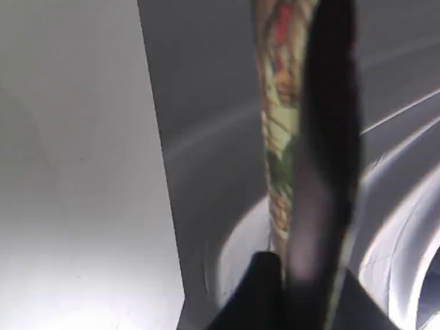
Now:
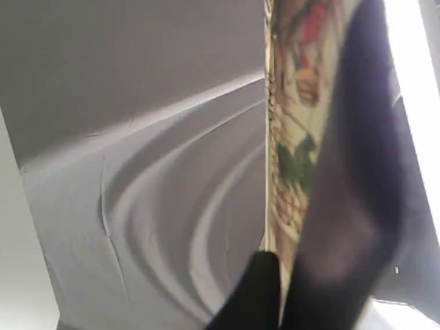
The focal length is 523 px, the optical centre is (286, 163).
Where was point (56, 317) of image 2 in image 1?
[179, 307]
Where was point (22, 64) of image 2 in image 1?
[176, 40]
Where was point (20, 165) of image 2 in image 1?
[163, 147]
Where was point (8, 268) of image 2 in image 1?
[144, 258]
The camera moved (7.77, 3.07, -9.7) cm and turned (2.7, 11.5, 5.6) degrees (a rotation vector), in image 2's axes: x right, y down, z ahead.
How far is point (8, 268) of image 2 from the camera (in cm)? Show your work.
In image 1: (144, 258)
Lens distortion: small
Corrected for the turn = (144, 258) rotated by (-2.7, -11.5, -5.6) degrees = (33, 312)
Parallax in y = 312 − 268 = 44 px
Pixels from centre = 312 − 163 = 149 px
Depth = (focal length × move down − pixels from centre × move ahead) / parallax = (523 × 3.07 − 149 × (-9.7)) / 44 = (1605.61 − (-1445.3)) / 44 = 3050.91 / 44 = 69.3 cm
